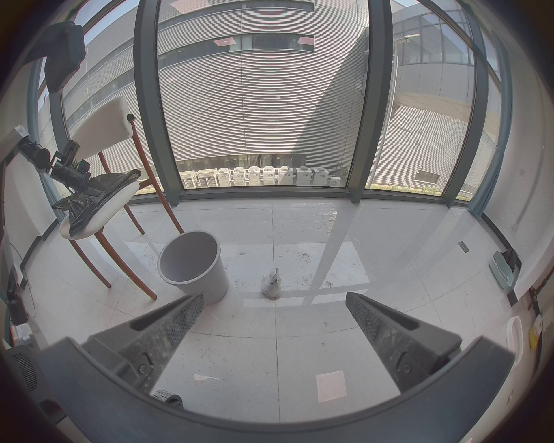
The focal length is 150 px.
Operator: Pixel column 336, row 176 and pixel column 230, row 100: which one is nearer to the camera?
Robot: Pixel column 230, row 100 sits closer.
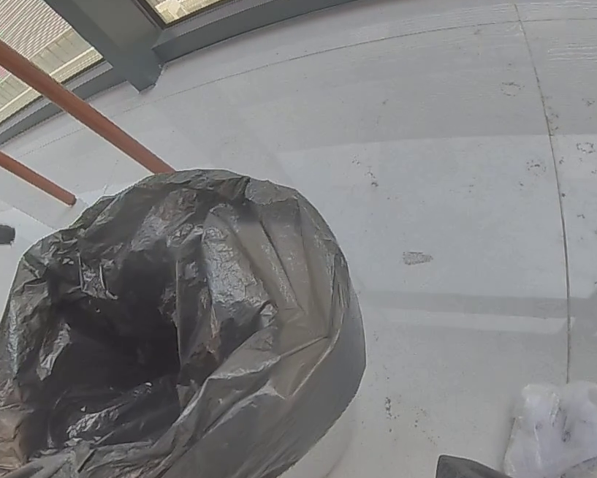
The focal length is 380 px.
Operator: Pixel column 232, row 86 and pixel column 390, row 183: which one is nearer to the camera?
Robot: Pixel column 390, row 183 sits closer.
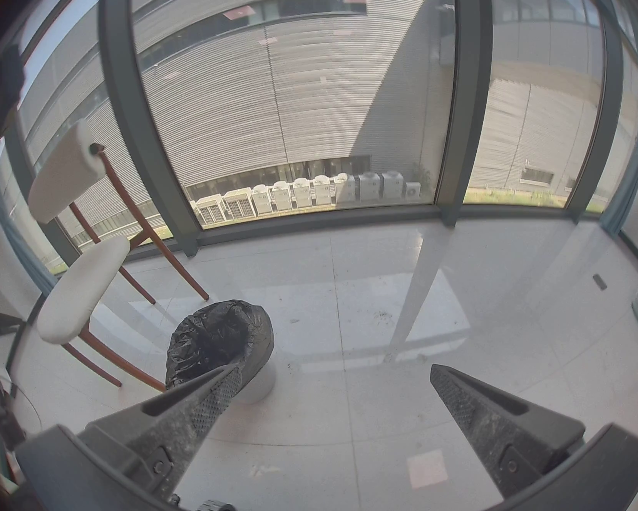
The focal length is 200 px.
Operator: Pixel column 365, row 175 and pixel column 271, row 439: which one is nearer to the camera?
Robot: Pixel column 271, row 439 sits closer.
